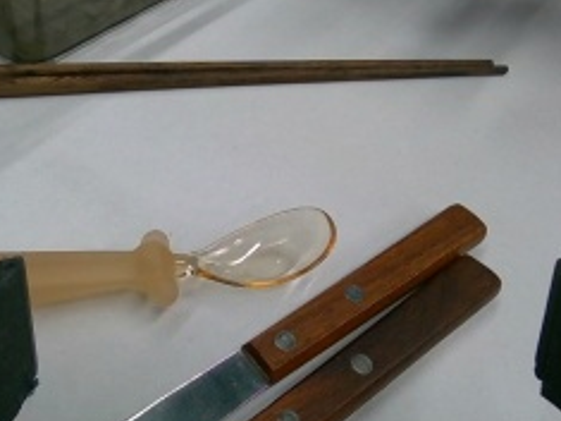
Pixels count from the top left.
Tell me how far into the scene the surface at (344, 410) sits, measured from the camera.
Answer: The surface at (344, 410) sits about 132 mm away.
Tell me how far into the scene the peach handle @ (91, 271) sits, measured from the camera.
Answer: The peach handle @ (91, 271) sits about 143 mm away.
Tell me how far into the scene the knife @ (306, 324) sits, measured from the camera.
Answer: The knife @ (306, 324) sits about 146 mm away.
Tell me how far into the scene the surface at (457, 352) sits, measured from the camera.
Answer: The surface at (457, 352) sits about 161 mm away.
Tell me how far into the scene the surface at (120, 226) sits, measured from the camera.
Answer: The surface at (120, 226) sits about 171 mm away.
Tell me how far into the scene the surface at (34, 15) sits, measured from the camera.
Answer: The surface at (34, 15) sits about 208 mm away.
